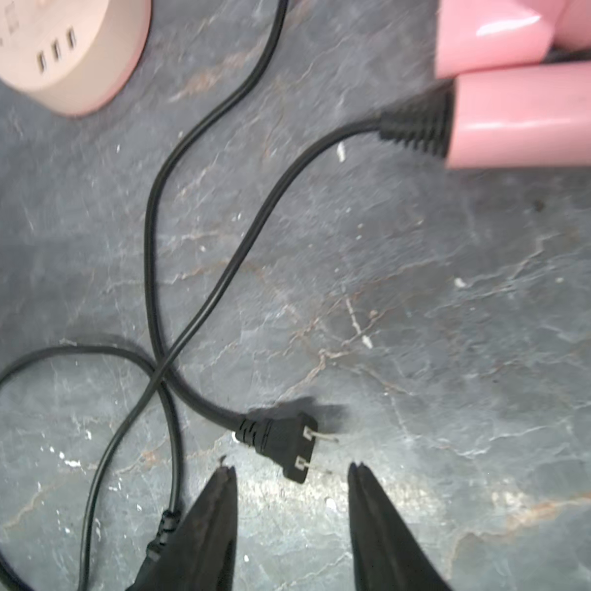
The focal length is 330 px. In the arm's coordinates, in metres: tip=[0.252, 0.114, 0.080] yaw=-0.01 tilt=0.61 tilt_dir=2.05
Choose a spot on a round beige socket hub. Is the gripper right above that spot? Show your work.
Round beige socket hub: pixel (64, 48)
Going straight down, the gripper lands at: (339, 413)
Offset right in the image ≈ -0.151 m
Offset up in the image ≈ 0.186 m
Image right, in the arm's axes = (cos(yaw), sin(yaw)) = (cos(-0.01), sin(-0.01)) = (1.000, -0.010)
Image up, in the arm's axes = (-sin(yaw), cos(yaw)) = (0.010, 1.000)
Move = offset right × image right + offset up × image up = -0.151 × (1.000, -0.010) + 0.186 × (0.010, 1.000) = (-0.149, 0.188) m
New position = tip + move = (0.252, 0.114) + (-0.149, 0.188) = (0.103, 0.302) m
Length of the move = √((-0.149)² + 0.188²) = 0.240 m
Lined up (within 0.02 m)? 0.240 ≥ 0.02, so no
